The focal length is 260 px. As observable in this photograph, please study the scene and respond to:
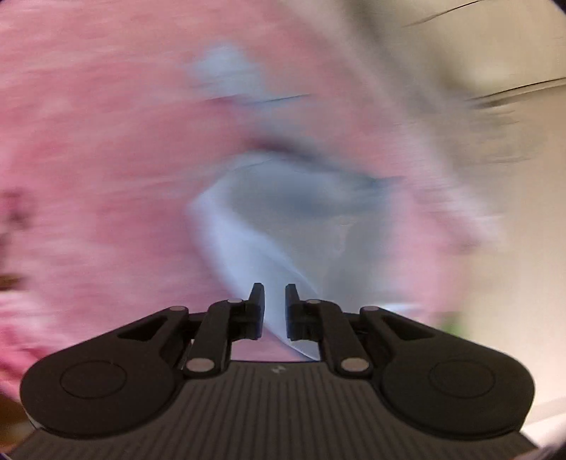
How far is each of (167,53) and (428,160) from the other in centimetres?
78.2

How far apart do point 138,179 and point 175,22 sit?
28.6 cm

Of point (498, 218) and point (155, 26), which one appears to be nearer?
point (155, 26)

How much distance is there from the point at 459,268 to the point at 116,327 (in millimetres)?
1415

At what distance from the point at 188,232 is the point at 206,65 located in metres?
0.268

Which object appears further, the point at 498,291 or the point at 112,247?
the point at 498,291

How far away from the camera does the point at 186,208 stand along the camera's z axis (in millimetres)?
317

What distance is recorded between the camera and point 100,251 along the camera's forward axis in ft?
0.777

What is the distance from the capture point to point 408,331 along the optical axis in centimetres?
7.9

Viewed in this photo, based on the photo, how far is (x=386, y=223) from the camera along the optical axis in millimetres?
649

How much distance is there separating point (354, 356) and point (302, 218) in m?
0.393

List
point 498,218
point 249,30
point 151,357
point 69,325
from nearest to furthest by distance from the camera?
point 151,357 < point 69,325 < point 249,30 < point 498,218

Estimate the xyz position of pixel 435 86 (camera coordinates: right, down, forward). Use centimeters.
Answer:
(54.2, -48.5, 68.7)

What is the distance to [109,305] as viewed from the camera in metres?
0.234

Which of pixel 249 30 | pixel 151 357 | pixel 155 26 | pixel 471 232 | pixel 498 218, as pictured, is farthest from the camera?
pixel 471 232

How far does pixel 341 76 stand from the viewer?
1.932 feet

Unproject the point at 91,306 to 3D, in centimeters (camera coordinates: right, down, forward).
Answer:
(-19.4, 8.2, 22.0)

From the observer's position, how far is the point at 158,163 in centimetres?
29.6

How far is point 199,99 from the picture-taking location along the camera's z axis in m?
0.342

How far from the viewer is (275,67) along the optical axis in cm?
45.0

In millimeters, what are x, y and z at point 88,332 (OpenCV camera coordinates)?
(-199, 109, 211)

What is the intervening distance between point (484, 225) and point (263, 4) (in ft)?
3.736

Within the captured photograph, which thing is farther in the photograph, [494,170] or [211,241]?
[494,170]
